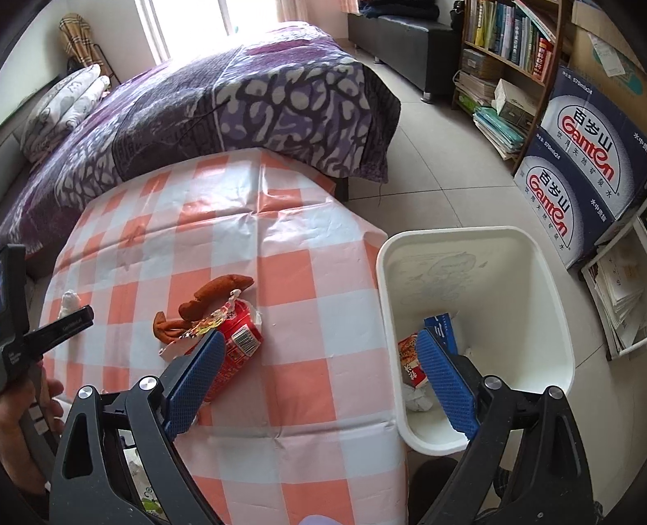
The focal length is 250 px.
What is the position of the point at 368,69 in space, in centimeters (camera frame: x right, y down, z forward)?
(8.8, -37.5, 38.0)

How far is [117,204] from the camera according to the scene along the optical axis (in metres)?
0.344

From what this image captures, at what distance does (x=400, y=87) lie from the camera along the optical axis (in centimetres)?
103.0

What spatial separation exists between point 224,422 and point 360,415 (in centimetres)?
11.8

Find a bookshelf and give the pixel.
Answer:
(511,41)

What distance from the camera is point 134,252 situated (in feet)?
0.909

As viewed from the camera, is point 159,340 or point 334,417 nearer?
point 334,417

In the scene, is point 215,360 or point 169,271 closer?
point 215,360

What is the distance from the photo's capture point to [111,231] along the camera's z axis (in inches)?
11.85

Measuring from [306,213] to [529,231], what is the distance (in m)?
0.668

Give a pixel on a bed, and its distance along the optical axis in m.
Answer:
[224,107], 0.361 m

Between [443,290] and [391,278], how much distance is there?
121 mm

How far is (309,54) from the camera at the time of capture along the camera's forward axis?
39.5 cm

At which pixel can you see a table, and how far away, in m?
[281,258], 0.257 m

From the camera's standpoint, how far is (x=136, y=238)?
0.285 metres

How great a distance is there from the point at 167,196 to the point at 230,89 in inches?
8.73

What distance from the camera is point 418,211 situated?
60.8 cm

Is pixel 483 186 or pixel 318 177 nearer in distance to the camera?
pixel 318 177

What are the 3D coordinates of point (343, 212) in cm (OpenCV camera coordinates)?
(2.3, -5.9, 29.1)

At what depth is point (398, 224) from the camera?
1.944 ft
